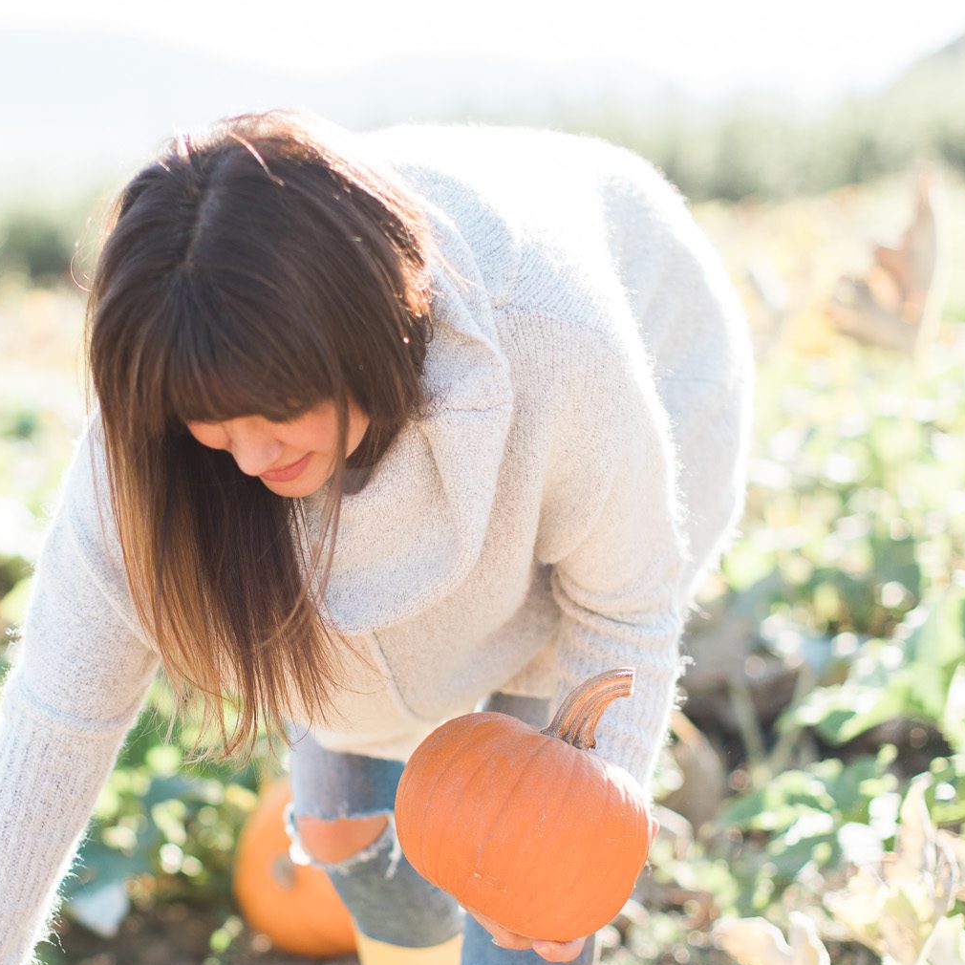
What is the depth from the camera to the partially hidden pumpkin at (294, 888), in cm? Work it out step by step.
Opposite edges: (270, 782), (348, 954)
Real span parallel to the image plane ≈ 33.7 cm
Span in pixels = √((348 − 270)² + (954 − 782)²) = 189 px
Focal length ≈ 1660 px
Distance from the camera = focal length × real span ÷ span in pixels = 1660 × 33.7 ÷ 189 = 296.0 cm
